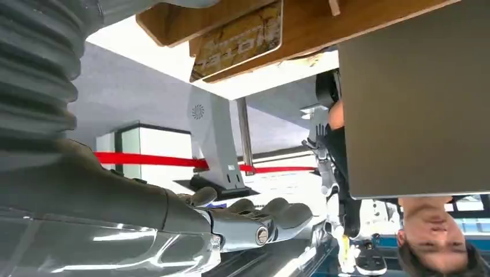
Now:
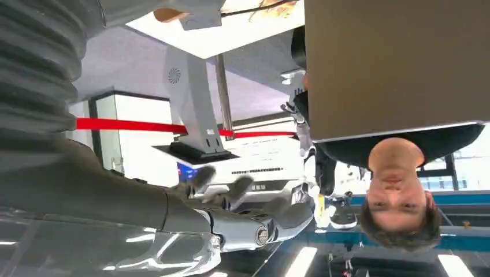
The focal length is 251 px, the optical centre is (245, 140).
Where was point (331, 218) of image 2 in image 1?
[357, 261]
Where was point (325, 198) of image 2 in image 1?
[350, 239]
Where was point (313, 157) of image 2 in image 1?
[336, 195]
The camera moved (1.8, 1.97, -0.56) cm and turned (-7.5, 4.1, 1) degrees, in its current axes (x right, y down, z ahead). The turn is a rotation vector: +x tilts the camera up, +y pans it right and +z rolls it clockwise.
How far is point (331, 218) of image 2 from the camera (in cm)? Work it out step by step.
In image 1: (357, 261)
Lens distortion: small
With the camera's turn undone = (357, 261) rotated by (7.5, -4.1, -1) degrees = (333, 218)
Disparity in x = 333 - 331 = 2 px, too small to triangulate
Estimated depth ≈ 204.5 cm
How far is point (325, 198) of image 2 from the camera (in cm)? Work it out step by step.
In image 1: (350, 239)
Lens distortion: small
With the camera's turn undone = (350, 239) rotated by (7.5, -4.1, -1) degrees = (327, 199)
Disparity in x = 327 - 325 = 2 px, too small to triangulate
Estimated depth ≈ 195.8 cm
